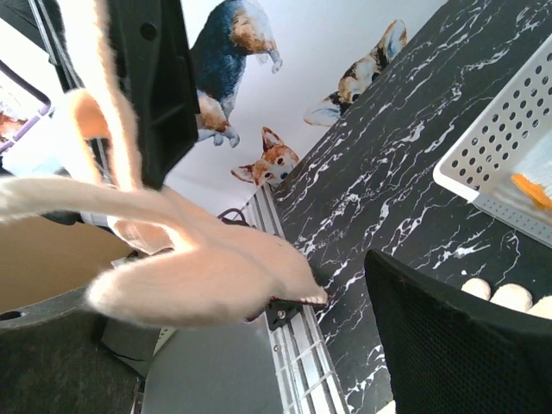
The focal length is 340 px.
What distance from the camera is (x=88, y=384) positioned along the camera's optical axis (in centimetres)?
7.8

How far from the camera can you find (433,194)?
44.6 centimetres

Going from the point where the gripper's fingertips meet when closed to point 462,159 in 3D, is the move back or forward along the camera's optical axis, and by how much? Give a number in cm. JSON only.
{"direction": "forward", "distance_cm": 20.2}

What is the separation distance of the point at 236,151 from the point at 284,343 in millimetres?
470

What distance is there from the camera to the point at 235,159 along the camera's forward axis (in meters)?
0.824

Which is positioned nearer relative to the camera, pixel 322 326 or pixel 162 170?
pixel 162 170

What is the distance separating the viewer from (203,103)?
2.429ft

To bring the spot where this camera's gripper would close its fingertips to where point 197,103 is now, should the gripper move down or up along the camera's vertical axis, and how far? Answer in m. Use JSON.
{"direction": "up", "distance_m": 0.086}

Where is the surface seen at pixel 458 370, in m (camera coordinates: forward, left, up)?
(0.074, -0.040, -0.035)

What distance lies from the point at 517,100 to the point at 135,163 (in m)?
0.377

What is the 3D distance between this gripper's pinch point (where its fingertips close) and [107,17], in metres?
0.131

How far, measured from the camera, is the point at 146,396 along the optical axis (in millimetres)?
774

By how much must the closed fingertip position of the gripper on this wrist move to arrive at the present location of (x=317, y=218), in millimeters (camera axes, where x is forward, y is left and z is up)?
(469, -78, 5)

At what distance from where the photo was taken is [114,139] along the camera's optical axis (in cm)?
13.3

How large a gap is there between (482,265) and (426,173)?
0.541ft

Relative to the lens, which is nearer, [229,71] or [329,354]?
[329,354]

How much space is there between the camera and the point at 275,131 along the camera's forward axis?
806 millimetres

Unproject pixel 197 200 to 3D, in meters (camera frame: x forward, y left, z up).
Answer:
(0.862, 0.202, 0.026)

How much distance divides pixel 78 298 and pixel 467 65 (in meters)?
0.609

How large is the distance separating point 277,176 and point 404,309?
77.7cm

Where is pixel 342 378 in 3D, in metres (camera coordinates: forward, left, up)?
(0.409, -0.081, -0.204)

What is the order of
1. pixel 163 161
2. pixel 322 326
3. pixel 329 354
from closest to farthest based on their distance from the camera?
1. pixel 163 161
2. pixel 329 354
3. pixel 322 326

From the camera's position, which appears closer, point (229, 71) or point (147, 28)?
point (147, 28)

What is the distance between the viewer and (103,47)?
0.493 ft

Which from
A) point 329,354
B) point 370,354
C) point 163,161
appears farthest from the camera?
point 329,354

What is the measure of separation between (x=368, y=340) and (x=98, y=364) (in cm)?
38.1

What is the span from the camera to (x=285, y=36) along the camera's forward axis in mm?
701
